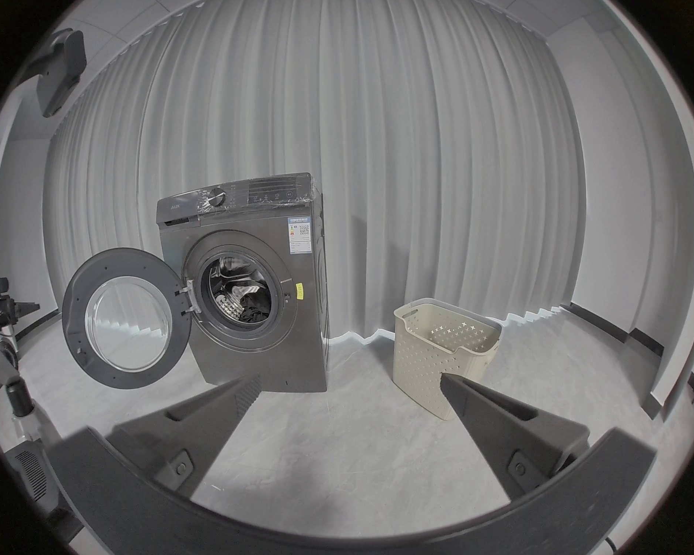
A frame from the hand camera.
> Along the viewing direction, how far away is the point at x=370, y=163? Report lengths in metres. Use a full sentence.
The range from the camera to the point at x=370, y=163 is 0.839 metres.
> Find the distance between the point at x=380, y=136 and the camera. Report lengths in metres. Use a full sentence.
The depth of the point at x=380, y=136 is 0.820 metres.
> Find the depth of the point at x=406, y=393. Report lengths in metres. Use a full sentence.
The point at x=406, y=393 has a depth from the camera of 0.723 metres.
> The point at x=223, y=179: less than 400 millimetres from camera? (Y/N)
N.
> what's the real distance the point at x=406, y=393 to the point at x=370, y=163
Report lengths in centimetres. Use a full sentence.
The point at x=406, y=393 and the point at x=370, y=163 sit about 106.3 centimetres from each other.
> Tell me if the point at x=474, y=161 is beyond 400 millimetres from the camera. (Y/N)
Y.
